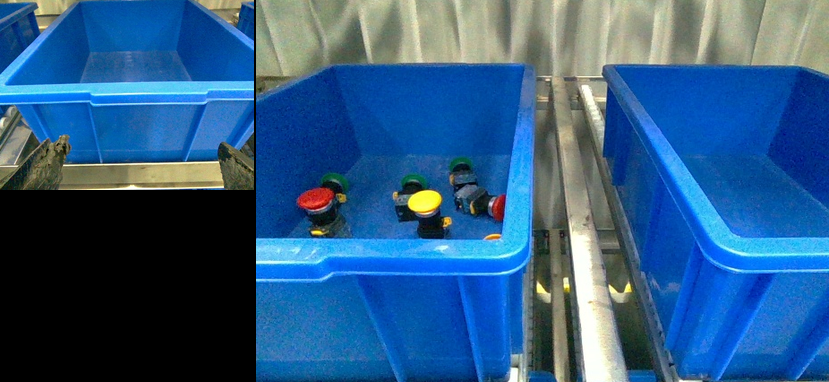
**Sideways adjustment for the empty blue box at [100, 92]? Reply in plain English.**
In the left-right direction, the empty blue box at [100, 92] is displaced from the claw by 3.4 cm left.

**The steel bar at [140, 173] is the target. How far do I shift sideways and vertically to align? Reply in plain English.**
Before approaching the steel bar at [140, 173], the arm must first move 1.4 cm right and 16.7 cm down.

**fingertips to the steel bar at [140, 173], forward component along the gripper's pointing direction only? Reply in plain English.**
Along the tool axis, the steel bar at [140, 173] sits beyond the tool tip by 11.6 cm.

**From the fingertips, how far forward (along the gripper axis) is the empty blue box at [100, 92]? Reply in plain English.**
The forward offset of the empty blue box at [100, 92] from the gripper's fingertips along the gripper's pointing direction is 8.4 cm.

